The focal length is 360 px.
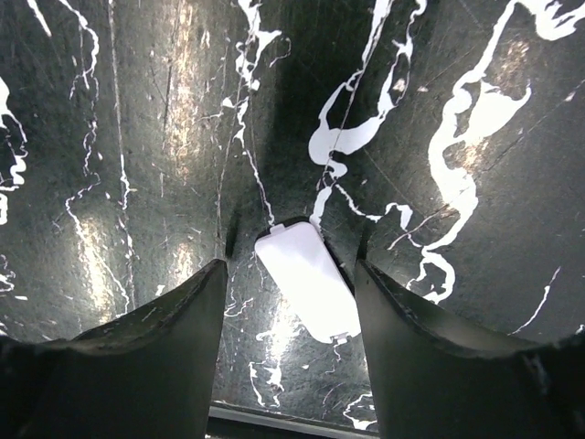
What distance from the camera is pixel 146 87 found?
117 mm

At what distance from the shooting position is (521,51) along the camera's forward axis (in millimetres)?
102

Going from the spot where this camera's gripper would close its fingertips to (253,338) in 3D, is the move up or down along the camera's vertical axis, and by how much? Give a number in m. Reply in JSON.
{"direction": "down", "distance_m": 0.040}

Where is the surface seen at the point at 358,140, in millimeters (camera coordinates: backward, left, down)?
(-121, -21, -28)

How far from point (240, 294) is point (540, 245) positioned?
0.414 ft

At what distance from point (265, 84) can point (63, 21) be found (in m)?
0.064

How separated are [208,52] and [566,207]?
5.27 inches

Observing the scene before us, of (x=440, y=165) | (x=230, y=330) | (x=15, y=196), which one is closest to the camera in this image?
(x=440, y=165)

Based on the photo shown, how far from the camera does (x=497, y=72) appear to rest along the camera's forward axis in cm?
10.5

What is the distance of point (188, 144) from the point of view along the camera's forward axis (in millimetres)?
127

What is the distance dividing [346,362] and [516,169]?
123mm

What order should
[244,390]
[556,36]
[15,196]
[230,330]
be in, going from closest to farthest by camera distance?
[556,36]
[15,196]
[230,330]
[244,390]

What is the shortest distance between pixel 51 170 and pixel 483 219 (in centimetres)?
16.7

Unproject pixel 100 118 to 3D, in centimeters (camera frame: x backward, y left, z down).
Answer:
(-12.4, 6.9, -3.7)

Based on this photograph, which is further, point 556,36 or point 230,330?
point 230,330

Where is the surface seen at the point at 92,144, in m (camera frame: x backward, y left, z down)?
(-0.130, 0.075, -0.029)

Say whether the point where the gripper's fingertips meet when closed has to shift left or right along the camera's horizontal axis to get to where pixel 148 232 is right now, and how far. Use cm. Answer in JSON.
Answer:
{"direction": "left", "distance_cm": 6.1}

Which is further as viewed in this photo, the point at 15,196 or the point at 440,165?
the point at 15,196

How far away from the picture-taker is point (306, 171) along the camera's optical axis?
0.129 metres

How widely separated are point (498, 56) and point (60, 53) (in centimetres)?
13.5

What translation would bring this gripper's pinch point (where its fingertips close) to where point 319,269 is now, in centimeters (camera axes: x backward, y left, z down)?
(-0.4, -1.2, 0.0)

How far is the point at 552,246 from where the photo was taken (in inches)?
5.39

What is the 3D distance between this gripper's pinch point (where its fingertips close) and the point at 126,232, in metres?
0.072

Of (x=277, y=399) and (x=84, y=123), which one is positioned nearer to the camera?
(x=84, y=123)

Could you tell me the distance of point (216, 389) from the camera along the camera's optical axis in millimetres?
213

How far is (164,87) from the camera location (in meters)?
0.116

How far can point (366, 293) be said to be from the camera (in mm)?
126
